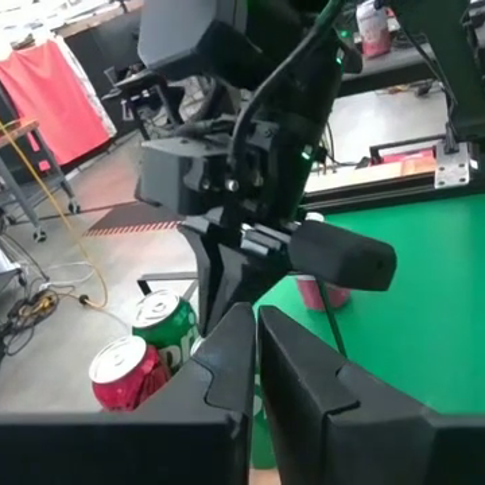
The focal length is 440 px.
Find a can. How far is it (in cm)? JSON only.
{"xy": [128, 372], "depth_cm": 36.3}
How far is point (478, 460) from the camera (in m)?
0.035
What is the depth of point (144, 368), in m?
0.370
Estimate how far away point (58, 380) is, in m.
2.192
